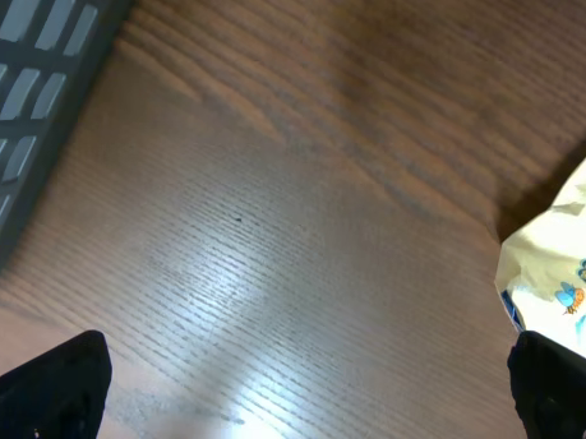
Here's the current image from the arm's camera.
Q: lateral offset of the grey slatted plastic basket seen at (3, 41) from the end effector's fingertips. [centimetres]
11.3 centimetres to the left

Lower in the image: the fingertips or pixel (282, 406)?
pixel (282, 406)

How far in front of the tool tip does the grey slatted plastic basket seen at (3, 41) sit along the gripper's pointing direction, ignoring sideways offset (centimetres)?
about 9.5 centimetres

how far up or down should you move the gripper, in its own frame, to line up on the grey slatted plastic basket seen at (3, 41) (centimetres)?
6.1 centimetres up

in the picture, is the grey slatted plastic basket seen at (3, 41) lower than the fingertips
no

